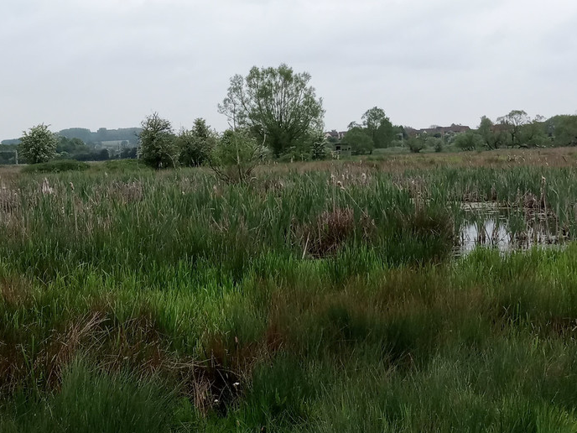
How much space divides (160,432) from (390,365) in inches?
57.6

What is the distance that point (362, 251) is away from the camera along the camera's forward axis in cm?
668

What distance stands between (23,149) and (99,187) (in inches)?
1481

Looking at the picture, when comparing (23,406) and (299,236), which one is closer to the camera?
(23,406)

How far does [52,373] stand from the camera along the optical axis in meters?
3.78

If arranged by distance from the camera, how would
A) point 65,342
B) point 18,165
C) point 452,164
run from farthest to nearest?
point 18,165
point 452,164
point 65,342

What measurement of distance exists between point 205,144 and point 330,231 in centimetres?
2723

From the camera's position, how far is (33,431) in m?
2.92

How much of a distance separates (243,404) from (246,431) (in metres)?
0.27

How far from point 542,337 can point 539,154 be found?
95.3 feet

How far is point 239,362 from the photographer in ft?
13.2

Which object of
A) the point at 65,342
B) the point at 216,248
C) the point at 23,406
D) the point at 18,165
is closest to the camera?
the point at 23,406

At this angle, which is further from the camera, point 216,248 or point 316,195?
point 316,195

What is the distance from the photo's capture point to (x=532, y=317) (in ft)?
15.4

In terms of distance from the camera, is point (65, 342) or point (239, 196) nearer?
point (65, 342)

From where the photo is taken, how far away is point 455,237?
8.45 m

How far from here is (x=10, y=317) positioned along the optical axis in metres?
4.40

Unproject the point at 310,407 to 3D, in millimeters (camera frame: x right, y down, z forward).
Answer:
(121, 1034, 3387)

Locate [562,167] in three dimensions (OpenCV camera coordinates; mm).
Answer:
(7301, -1294, 17124)

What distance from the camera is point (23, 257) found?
6.67 metres

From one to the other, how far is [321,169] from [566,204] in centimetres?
1267

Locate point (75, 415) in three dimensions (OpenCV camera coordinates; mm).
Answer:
(-1026, 961, 3013)

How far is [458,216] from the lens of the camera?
8.90 m
